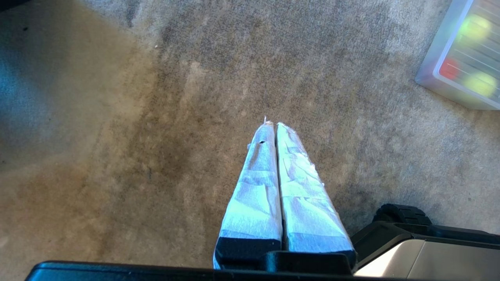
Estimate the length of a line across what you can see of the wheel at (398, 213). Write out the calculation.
Physical size ~ 10.4 cm
Edges: (376, 212), (426, 215)
Apparent size = sqrt((426 - 376)**2 + (215 - 212)**2) = 50 px
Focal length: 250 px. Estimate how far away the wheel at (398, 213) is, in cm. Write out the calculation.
Distance = focal length * physical size / apparent size = 250 * 10.4 / 50 = 52.0 cm
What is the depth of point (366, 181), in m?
0.58
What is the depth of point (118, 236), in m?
0.58
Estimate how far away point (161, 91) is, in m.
0.57
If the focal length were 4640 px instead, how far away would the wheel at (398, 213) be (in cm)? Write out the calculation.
Distance = focal length * physical size / apparent size = 4640 * 10.4 / 50 = 965.1 cm
